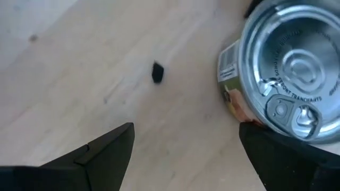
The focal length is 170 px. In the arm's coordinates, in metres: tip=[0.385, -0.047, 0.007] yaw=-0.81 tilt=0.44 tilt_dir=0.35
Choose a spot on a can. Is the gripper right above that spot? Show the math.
Can: at (289, 63)
Spot straight below the gripper: (182, 125)
Gap right in the picture ≈ 0.045 m
Gap up in the picture ≈ 0.036 m
Picture right, in the arm's axes = (cos(yaw), sin(yaw)) = (cos(-0.81), sin(-0.81)) = (0.689, -0.724)
Picture up, in the arm's axes = (-sin(yaw), cos(yaw)) = (0.724, 0.689)
Move = gap right × picture right + gap up × picture up = 0.045 × (0.689, -0.724) + 0.036 × (0.724, 0.689) = (0.057, -0.008) m
New position = tip + move = (0.385, -0.047) + (0.057, -0.008) = (0.442, -0.055) m
Length of the move = √(0.057² + (-0.008)²) = 0.058 m
Lined up (within 0.02 m)? 0.058 ≥ 0.02, so no
